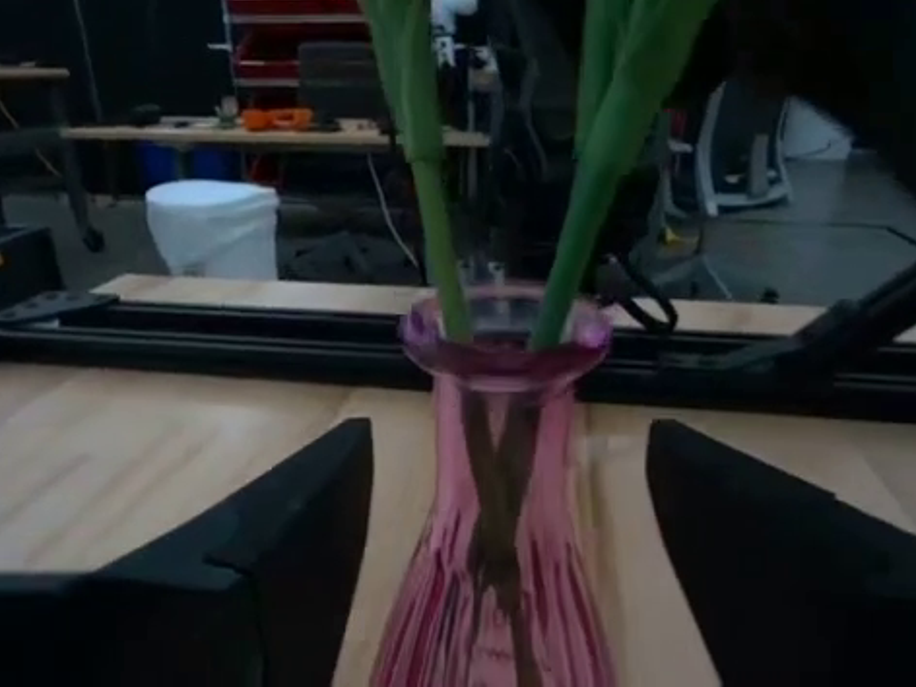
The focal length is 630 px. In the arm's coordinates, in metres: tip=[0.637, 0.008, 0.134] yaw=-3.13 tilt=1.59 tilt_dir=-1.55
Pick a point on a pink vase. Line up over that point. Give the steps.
Pink vase: at (493, 620)
Where the gripper would land: (520, 452)
Gap right in the picture: about -0.004 m
Gap up in the picture: about -0.003 m
Picture right, in the arm's axes = (cos(yaw), sin(yaw)) = (cos(-3.13), sin(-3.13)) = (-1.000, -0.012)
Picture up, in the arm's axes = (-sin(yaw), cos(yaw)) = (0.012, -1.000)
Move = gap right * picture right + gap up * picture up = -0.004 * (-1.000, -0.012) + (-0.003) * (0.012, -1.000) = (0.004, 0.003) m
Target = tip + move = (0.637, 0.008) + (0.004, 0.003) = (0.641, 0.011) m
Length of the move = sqrt(0.004^2 + 0.003^2) = 0.005 m
Lined up before the move (within 0.02 m)? 0.005 < 0.02, so yes
